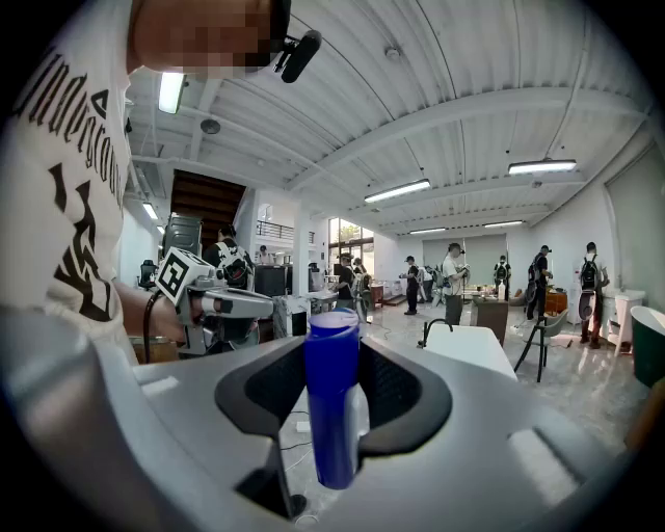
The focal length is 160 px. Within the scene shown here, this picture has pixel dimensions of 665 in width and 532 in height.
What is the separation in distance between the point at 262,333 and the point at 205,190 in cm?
279.1

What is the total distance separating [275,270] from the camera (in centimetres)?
292.6

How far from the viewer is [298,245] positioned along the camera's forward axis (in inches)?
118.51

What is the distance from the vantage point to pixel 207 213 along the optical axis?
2.594 meters

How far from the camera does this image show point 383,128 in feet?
4.823

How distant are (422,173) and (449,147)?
2.418 ft

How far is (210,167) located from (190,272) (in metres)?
2.681

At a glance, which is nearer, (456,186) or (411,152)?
(411,152)

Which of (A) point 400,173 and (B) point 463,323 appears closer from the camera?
(A) point 400,173

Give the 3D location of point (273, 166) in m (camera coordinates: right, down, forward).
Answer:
(-1.041, -1.622, 2.295)

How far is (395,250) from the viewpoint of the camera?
5.509 metres

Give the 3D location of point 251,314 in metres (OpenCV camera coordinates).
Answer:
(-0.125, 0.077, 0.212)

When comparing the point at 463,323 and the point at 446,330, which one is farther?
the point at 463,323

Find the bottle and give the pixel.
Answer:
(330, 416)

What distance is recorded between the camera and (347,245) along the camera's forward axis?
18.555ft

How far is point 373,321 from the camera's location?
3.668 m

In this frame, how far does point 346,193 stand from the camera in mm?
3337

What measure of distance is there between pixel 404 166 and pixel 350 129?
1175mm
